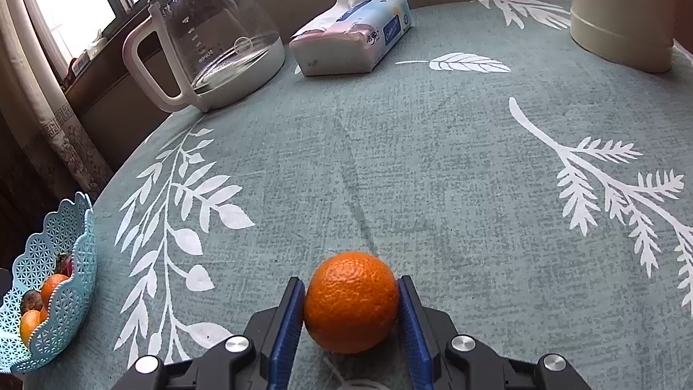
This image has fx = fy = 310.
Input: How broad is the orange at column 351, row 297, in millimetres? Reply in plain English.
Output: Something like 33 mm.
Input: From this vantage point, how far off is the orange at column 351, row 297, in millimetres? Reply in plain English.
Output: Estimated at 102 mm.
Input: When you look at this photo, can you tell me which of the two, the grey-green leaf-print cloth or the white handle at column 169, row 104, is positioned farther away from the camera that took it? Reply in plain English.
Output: The white handle, I'd say.
